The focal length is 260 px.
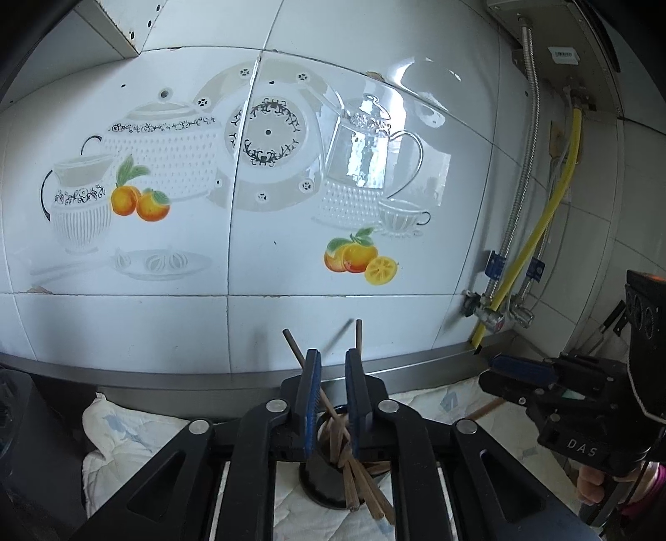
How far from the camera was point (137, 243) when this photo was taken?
0.622ft

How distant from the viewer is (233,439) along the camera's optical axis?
0.07 metres

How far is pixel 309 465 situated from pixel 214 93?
39.6cm

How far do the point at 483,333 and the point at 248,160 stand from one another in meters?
0.50

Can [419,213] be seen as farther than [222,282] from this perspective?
Yes

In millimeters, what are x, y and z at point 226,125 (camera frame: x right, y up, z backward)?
(-94, 144, -178)

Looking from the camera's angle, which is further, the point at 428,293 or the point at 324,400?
the point at 428,293

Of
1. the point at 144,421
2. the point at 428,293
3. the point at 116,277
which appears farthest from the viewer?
the point at 428,293

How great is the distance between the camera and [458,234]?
0.33 m

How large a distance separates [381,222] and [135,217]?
0.848 ft

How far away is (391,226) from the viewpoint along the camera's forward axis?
0.29m

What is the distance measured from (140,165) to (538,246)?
0.62 meters

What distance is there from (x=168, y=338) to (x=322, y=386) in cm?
20.3

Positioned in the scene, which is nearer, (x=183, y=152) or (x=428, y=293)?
(x=183, y=152)

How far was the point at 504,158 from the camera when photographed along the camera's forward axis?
0.30 meters

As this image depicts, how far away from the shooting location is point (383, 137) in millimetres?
234

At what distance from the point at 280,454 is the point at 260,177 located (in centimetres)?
21.8

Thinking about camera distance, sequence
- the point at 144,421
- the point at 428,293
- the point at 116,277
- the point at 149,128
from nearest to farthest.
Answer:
the point at 149,128 → the point at 116,277 → the point at 144,421 → the point at 428,293

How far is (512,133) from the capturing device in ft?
0.95

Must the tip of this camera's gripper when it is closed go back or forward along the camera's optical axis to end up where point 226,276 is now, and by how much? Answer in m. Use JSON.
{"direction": "forward", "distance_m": 0.111}

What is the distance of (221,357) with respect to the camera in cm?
28.1

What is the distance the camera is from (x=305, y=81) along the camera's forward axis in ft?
0.59

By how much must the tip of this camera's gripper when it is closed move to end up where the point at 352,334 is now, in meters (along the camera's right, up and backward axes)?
(0.026, -0.026, -0.208)

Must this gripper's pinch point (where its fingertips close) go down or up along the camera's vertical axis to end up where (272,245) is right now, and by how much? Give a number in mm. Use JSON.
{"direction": "up", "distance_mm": 78}

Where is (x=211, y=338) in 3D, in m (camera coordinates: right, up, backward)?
(-0.139, -0.057, -0.265)

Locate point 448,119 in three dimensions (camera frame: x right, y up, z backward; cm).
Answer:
(14.5, 21.4, -24.7)

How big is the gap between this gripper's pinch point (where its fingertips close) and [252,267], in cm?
15.4
